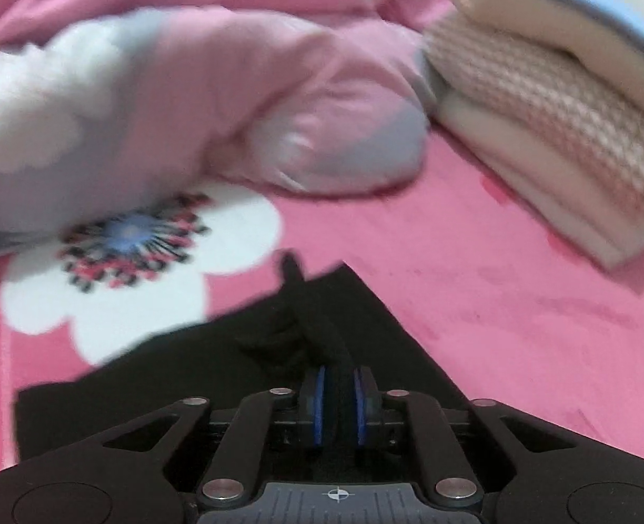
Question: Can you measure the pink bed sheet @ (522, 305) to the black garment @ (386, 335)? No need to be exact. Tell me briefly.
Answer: approx 12cm

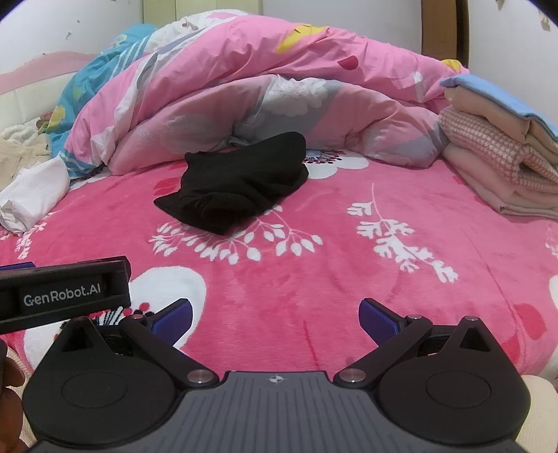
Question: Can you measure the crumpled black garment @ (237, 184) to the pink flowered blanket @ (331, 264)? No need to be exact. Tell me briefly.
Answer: approx 14cm

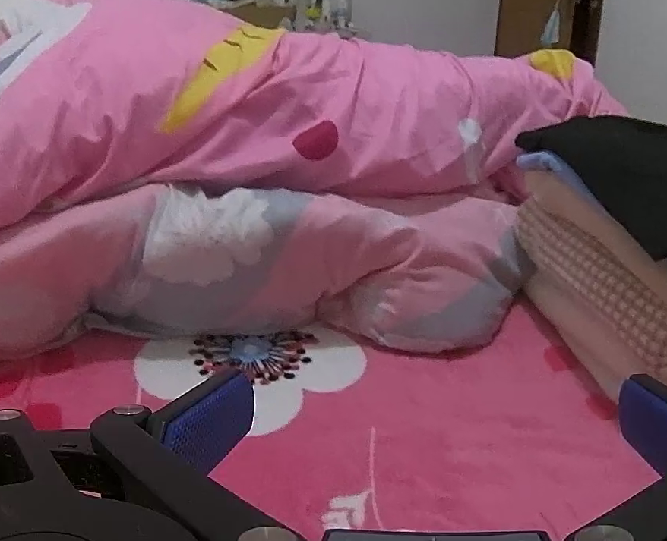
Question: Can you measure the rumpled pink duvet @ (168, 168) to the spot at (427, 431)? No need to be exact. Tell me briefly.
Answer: approx 35cm

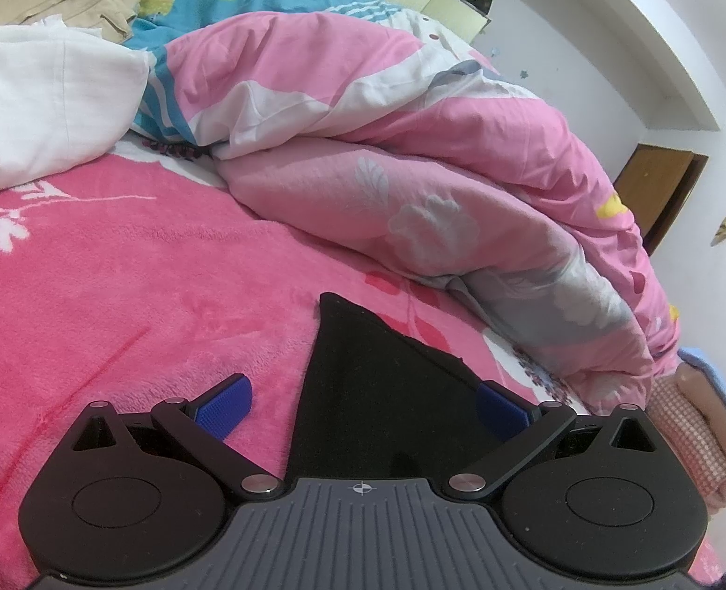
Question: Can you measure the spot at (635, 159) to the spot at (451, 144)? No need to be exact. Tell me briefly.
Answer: approx 292cm

